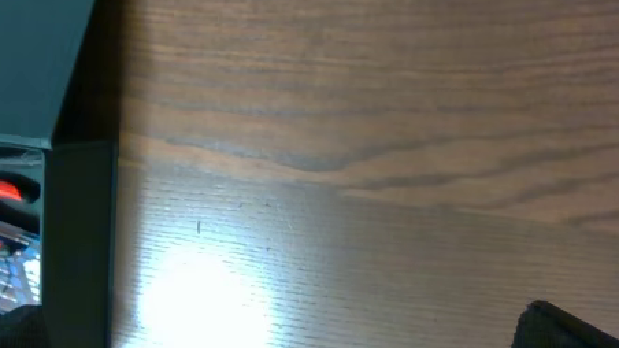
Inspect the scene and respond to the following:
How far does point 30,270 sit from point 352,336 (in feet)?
0.823

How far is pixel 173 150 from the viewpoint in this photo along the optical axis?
1.018ft

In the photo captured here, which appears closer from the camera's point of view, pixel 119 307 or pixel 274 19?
pixel 274 19

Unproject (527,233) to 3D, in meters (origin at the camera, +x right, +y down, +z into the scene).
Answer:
(0.139, 0.039, 0.303)

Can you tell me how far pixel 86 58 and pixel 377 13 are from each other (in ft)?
0.669

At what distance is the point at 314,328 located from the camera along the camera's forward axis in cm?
32.3

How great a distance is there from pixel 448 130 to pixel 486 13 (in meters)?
0.074

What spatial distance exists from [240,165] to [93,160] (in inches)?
3.90

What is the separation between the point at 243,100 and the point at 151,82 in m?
0.068

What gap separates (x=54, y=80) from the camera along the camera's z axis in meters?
0.243

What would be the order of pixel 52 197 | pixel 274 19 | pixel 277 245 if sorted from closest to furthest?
pixel 52 197
pixel 274 19
pixel 277 245

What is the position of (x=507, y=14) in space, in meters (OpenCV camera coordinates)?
(0.119, -0.097, 0.285)

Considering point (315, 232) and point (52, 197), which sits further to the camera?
point (315, 232)

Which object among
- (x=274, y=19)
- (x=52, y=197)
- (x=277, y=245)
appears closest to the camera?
(x=52, y=197)

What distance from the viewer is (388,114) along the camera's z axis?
0.976ft

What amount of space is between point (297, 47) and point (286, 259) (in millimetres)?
146

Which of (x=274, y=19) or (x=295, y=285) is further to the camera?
(x=295, y=285)

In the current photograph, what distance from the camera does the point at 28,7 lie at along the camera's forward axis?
0.850 ft

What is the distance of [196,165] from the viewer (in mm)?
311

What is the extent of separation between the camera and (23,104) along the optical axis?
0.781 ft

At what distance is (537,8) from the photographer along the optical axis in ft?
0.930

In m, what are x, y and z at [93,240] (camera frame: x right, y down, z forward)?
(-0.152, 0.047, 0.297)

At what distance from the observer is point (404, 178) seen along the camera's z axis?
303 millimetres
